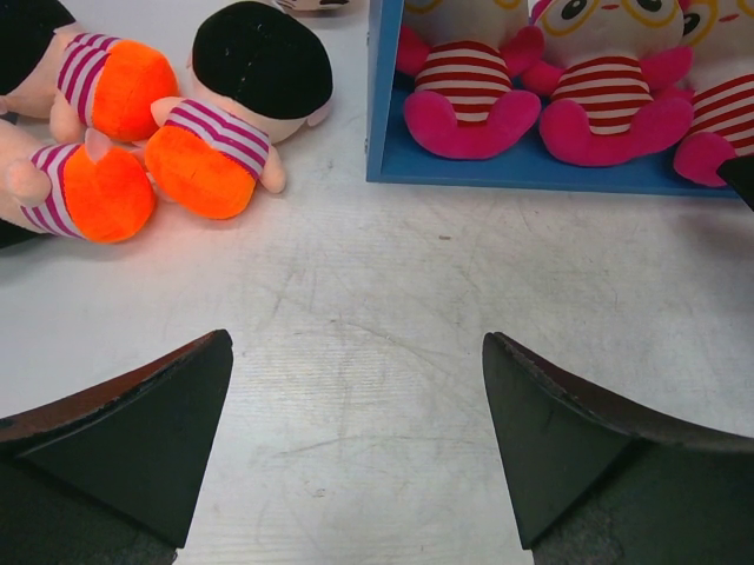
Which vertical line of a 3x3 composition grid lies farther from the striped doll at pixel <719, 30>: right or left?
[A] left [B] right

A

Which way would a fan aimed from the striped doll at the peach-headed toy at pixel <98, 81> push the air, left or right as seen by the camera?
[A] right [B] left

B

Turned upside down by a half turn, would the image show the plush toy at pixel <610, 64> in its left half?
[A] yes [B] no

A

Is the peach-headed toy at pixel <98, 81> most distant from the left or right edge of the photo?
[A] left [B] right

B

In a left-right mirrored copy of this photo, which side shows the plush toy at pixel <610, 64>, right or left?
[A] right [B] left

B

